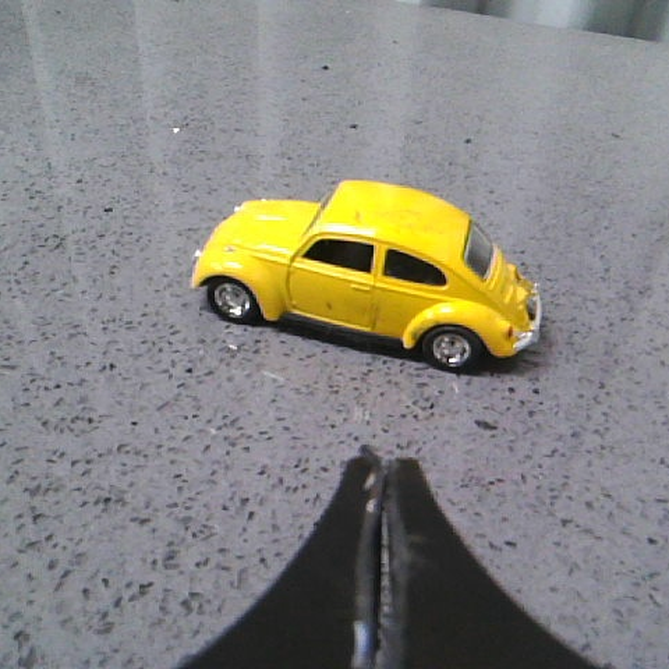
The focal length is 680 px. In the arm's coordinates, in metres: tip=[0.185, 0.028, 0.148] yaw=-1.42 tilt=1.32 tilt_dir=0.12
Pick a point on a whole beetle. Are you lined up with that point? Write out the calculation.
Whole beetle: at (371, 273)
Where the gripper would land if it went straight down: (369, 636)
Error right in the picture ≈ -0.001 m
Error up in the picture ≈ 0.093 m
Picture right, in the arm's axes = (cos(yaw), sin(yaw)) = (cos(-1.42), sin(-1.42)) = (0.150, -0.989)
Picture up, in the arm's axes = (-sin(yaw), cos(yaw)) = (0.989, 0.150)
Move = error right × picture right + error up × picture up = -0.001 × (0.150, -0.989) + 0.093 × (0.989, 0.150) = (0.092, 0.015) m
New position = tip + move = (0.185, 0.028) + (0.092, 0.015) = (0.277, 0.043) m
Length of the move = √(0.092² + 0.015²) = 0.093 m
Lined up (within 0.02 m)? 0.093 ≥ 0.02, so no
